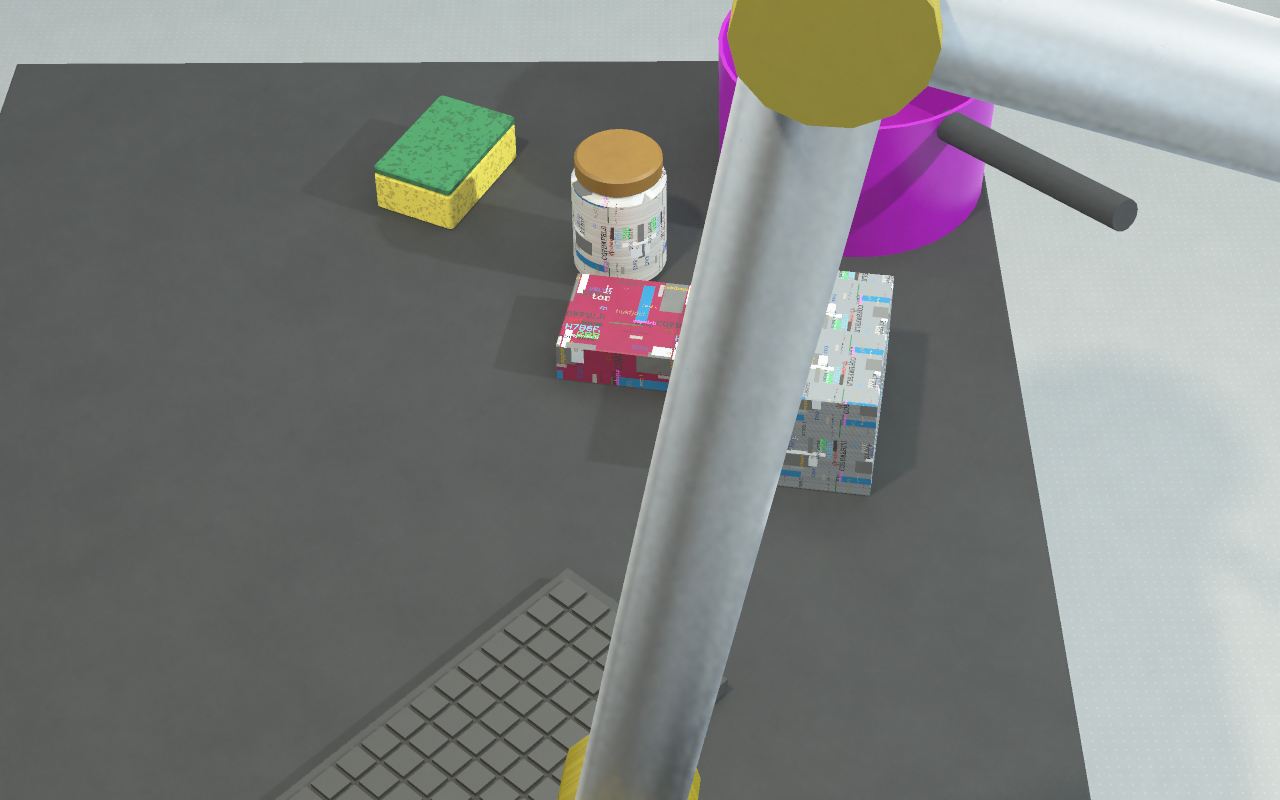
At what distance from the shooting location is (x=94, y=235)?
164.0 centimetres

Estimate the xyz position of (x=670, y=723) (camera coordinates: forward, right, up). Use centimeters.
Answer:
(103.0, 1.4, -14.7)

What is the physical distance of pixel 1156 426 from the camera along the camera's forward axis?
8.624ft

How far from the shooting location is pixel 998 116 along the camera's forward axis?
3061 mm

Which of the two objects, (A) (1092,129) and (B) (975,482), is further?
(B) (975,482)

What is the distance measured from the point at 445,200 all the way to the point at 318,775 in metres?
0.50

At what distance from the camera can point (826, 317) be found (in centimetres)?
145.0

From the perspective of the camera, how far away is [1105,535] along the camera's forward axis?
250.6 centimetres

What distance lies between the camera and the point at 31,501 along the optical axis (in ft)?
4.75

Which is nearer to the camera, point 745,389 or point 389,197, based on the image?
point 745,389

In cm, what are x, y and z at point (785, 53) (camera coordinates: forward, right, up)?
(75.7, 4.8, 11.5)

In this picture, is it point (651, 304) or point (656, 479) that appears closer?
point (656, 479)

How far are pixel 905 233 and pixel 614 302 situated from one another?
22.3cm

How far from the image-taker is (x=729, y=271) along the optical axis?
0.85 metres

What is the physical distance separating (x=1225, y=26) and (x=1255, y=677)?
1.70 meters

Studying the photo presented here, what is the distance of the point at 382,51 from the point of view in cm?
318.2

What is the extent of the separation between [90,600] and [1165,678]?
1.32 meters

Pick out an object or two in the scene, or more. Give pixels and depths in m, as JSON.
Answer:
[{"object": "jar", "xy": [619, 206], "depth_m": 1.536}]
